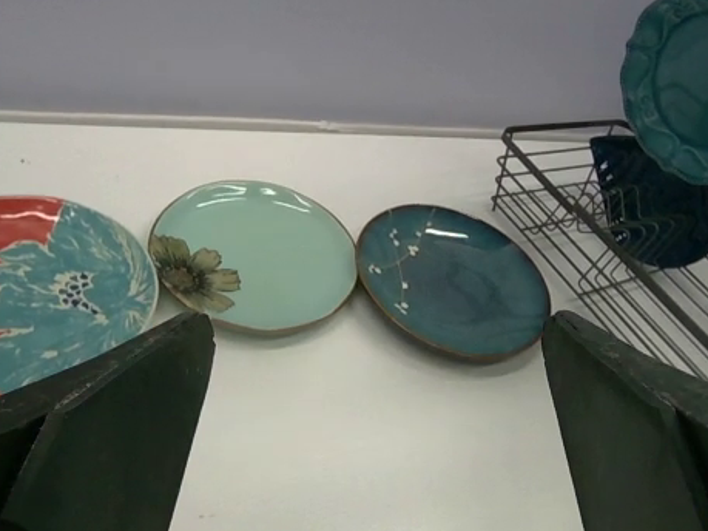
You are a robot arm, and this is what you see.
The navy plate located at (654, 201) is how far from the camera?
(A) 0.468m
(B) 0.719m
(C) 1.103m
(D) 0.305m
B
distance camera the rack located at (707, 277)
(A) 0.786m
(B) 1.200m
A
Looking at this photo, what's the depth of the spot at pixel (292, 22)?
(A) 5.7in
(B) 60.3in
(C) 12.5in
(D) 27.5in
D
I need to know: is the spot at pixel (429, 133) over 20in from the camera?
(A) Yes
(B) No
A
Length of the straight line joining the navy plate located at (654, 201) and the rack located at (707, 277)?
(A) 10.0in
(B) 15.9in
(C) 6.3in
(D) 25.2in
C
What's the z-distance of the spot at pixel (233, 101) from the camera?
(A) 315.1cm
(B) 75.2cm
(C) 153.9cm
B
